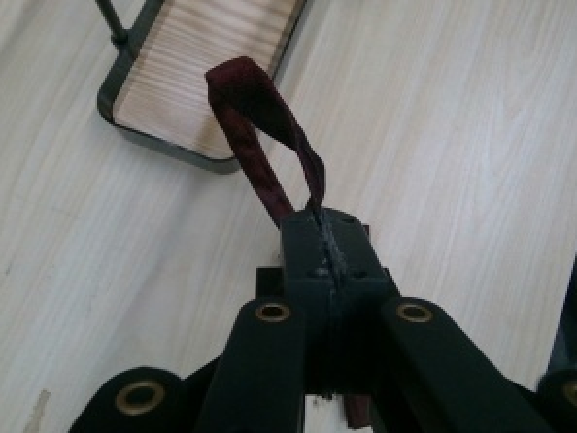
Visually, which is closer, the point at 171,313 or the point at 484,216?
the point at 171,313

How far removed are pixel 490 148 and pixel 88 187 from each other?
0.274m

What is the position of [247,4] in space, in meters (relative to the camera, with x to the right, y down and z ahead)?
(-0.029, -0.148, 0.292)

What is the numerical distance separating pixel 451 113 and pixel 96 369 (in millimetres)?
290

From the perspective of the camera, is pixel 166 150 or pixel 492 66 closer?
pixel 166 150

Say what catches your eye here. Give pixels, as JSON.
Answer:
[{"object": "wooden tray", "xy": [199, 72]}]

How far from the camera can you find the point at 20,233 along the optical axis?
26.6cm

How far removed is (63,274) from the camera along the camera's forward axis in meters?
0.263

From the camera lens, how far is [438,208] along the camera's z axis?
0.933ft

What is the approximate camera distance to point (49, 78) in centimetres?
28.6

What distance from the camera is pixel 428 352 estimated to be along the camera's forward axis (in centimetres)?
6.3

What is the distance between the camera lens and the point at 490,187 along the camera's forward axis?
0.948 feet

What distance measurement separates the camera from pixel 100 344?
0.257 metres

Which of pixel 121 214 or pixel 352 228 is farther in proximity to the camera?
pixel 121 214

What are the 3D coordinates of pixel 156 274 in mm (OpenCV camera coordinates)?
(-84, 37, 266)

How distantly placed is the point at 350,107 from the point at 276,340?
0.252 meters

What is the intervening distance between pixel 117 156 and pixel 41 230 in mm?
68

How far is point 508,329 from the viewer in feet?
0.894
